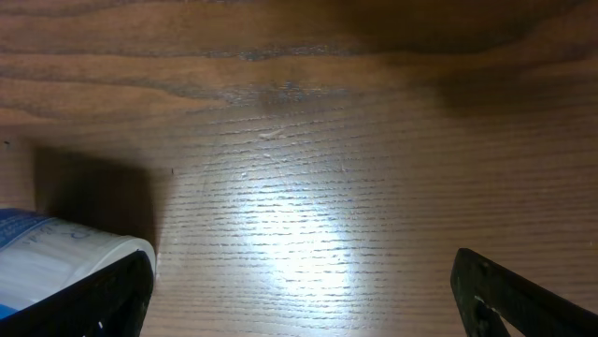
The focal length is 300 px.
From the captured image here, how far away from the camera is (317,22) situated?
138 mm

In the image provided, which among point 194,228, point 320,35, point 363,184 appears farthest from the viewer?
point 194,228

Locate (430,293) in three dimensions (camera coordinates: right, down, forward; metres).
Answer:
(0.079, 0.074, 0.177)

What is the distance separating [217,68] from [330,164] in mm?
75

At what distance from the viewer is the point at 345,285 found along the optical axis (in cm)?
18.2

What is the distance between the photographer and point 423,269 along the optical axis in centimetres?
17.2

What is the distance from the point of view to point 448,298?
176mm

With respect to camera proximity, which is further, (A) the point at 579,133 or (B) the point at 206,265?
(B) the point at 206,265

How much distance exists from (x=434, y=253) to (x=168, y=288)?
0.548 feet

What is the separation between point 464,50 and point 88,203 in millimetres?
223

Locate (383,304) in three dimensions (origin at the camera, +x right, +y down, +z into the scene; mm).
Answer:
(53, 83, 183)

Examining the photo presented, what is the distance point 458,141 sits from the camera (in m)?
0.148

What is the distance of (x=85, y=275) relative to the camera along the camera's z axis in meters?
0.133

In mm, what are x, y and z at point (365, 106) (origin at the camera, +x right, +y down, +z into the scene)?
(34, -30, 148)

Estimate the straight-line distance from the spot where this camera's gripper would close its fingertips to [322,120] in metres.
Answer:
0.083

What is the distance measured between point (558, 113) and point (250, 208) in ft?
0.519

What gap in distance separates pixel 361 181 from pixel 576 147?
0.333ft

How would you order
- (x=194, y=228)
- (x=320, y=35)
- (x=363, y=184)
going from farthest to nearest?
(x=194, y=228) → (x=363, y=184) → (x=320, y=35)

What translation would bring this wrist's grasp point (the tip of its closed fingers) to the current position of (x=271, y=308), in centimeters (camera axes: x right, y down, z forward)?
(-1.6, 5.6, 9.9)

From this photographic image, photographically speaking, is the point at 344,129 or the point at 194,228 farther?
the point at 194,228

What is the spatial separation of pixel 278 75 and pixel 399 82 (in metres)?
0.058

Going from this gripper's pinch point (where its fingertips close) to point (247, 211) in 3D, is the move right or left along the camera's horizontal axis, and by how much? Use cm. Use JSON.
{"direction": "left", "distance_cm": 2.8}

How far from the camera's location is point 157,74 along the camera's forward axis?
0.507ft

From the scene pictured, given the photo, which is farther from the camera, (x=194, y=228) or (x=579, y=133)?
(x=194, y=228)

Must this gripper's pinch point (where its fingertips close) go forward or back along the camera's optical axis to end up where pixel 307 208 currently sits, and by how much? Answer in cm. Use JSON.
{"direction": "forward", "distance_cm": 7.4}

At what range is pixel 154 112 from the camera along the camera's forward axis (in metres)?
0.161

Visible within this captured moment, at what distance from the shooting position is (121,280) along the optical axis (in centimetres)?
8.0
